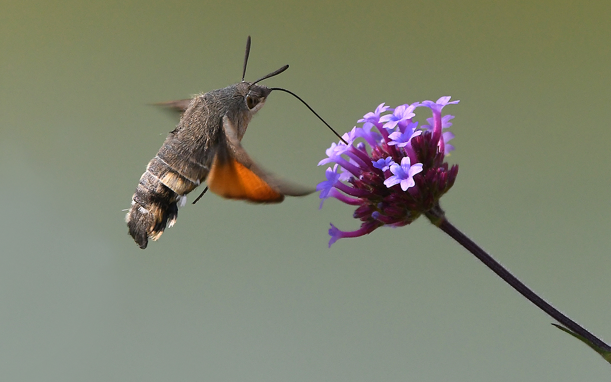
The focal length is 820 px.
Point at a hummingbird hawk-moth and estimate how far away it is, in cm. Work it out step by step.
Location: (206, 159)
Edge pixels: (131, 234), (286, 67)
Apparent size = √((286 − 131)² + (234 − 67)²) = 228 px
Actual size ≈ 3.9 cm
Depth = focal length × actual size / apparent size = 820 × 3.9 / 228 = 14.0 cm
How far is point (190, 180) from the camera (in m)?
0.140
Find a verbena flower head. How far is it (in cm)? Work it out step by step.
Location: (391, 167)
Edge pixels: (329, 229), (457, 102)
Apparent size = √((457 − 329)² + (229 − 102)²) = 180 px
Actual size ≈ 2.8 cm
Depth = focal length × actual size / apparent size = 820 × 2.8 / 180 = 12.8 cm
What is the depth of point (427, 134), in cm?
13.2
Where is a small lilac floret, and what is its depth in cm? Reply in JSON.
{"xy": [403, 174], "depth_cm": 12.1}
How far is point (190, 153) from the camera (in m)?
0.140
